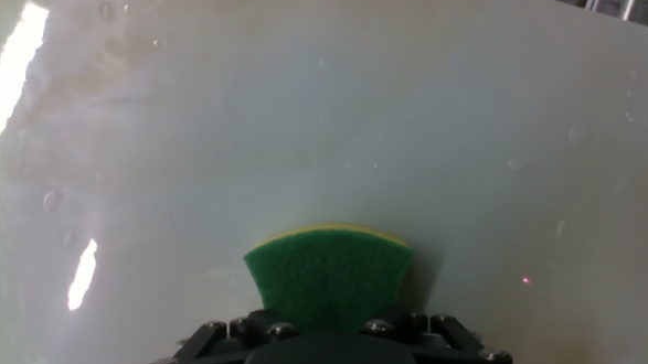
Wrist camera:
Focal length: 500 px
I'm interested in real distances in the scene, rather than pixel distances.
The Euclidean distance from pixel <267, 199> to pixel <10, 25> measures 0.16 m.
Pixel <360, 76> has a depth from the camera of 0.26 m.
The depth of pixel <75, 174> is 0.26 m.
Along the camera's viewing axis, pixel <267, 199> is 0.26 m out.
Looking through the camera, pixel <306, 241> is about 0.19 m away.
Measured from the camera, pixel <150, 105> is 0.26 m away.
